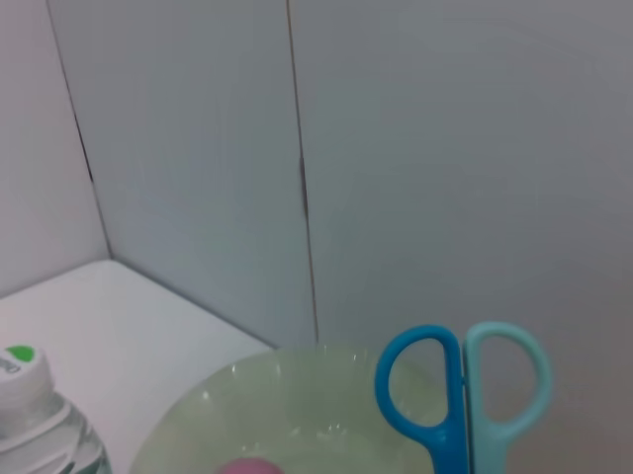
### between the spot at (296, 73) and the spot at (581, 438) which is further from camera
spot at (296, 73)

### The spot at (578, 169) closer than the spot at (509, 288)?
Yes

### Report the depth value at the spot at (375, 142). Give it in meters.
0.41

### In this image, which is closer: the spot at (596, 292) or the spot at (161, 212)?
spot at (596, 292)

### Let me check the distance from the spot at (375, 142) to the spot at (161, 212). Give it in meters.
0.34

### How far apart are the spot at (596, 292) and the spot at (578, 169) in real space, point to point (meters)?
0.07

